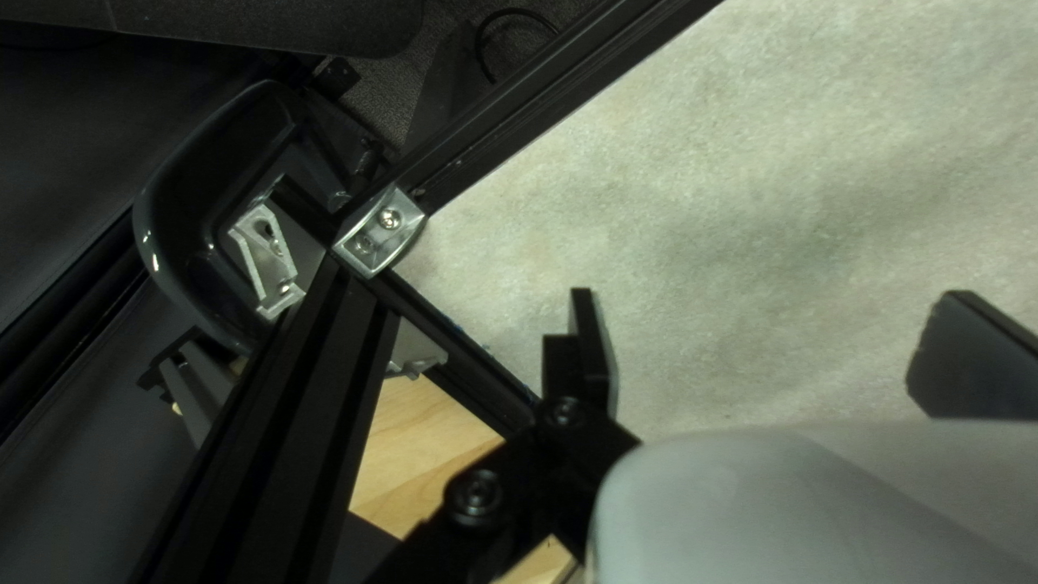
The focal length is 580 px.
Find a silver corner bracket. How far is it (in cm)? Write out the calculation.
Location: (378, 232)
Endpoints: (348, 265), (411, 199)
Size in pixels = √((411 − 348)² + (265 − 199)²) = 91 px
Real size ≈ 3.5 cm
Distance = focal length × real size / size in pixels = 580 × 3.5 / 91 = 22.3 cm
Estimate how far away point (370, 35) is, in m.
0.356
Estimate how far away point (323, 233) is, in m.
0.216
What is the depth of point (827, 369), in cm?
28.7
